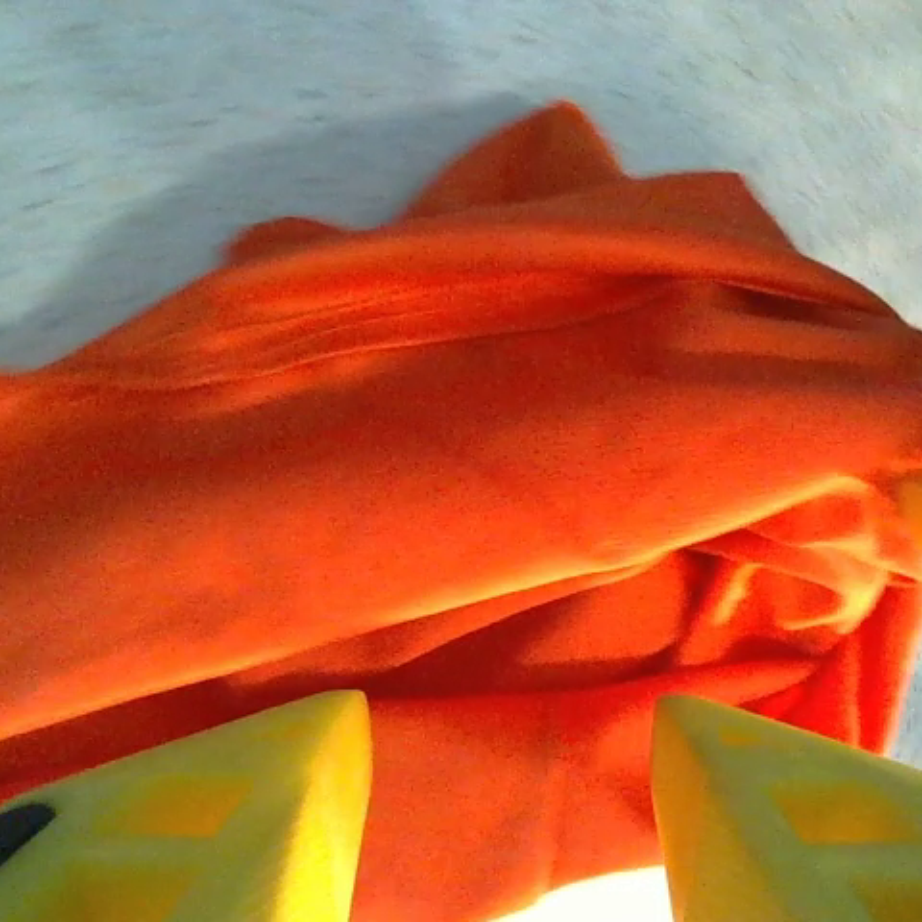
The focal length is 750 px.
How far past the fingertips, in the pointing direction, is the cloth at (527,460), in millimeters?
89 millimeters
